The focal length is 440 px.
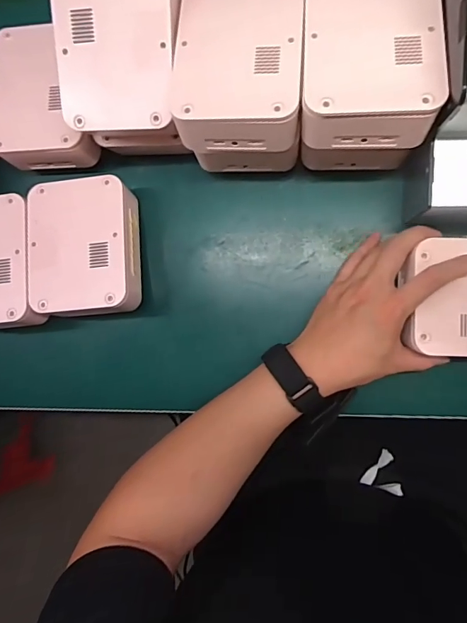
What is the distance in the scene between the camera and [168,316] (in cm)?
46.8

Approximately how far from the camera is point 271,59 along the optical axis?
327 mm

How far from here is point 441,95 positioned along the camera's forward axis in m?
0.298

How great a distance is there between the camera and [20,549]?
1408mm

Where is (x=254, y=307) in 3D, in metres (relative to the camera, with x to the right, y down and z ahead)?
(0.022, -0.004, 0.449)

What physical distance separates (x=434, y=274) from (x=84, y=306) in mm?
305

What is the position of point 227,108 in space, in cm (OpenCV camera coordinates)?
(-0.4, -15.1, 32.4)

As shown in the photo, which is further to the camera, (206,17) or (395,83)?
(206,17)

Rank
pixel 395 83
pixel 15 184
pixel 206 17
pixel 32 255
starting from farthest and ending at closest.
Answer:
pixel 15 184
pixel 32 255
pixel 206 17
pixel 395 83

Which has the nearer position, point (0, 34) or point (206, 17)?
point (206, 17)

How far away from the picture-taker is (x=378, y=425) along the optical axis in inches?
20.27

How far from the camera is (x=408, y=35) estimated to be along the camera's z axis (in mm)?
313

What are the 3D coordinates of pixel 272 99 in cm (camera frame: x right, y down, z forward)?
(2.9, -15.6, 32.0)

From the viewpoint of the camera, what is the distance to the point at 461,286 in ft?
1.190

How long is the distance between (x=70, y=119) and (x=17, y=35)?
0.146 meters

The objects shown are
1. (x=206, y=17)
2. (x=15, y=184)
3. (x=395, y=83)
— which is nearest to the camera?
(x=395, y=83)

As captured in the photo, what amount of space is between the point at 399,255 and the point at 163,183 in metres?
0.247

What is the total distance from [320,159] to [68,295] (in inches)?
10.49

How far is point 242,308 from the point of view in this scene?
45.3cm

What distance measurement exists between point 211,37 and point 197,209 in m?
0.161

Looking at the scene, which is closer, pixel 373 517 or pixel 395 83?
pixel 395 83

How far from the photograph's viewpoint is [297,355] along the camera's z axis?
37.4 cm

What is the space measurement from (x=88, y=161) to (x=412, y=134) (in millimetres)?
297
